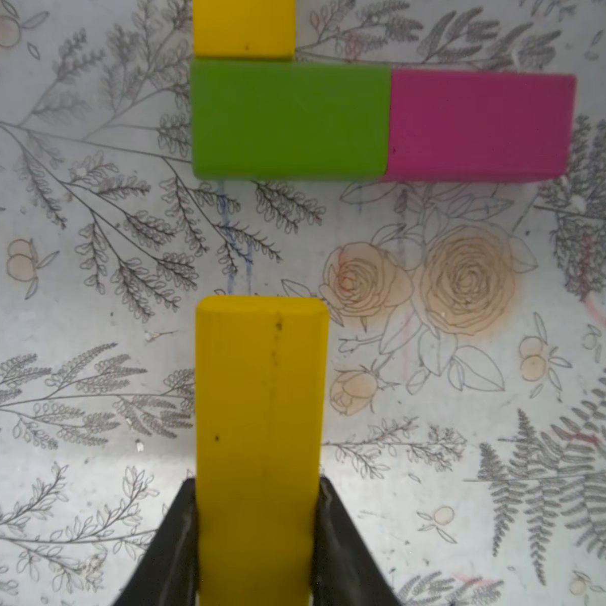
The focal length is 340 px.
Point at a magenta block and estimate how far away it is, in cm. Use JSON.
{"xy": [474, 124], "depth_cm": 10.5}
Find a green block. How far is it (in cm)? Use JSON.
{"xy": [285, 120], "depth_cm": 10.1}
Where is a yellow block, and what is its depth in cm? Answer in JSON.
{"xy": [252, 520], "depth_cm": 8.1}
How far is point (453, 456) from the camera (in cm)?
13.7
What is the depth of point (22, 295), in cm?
11.8
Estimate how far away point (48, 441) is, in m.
0.13
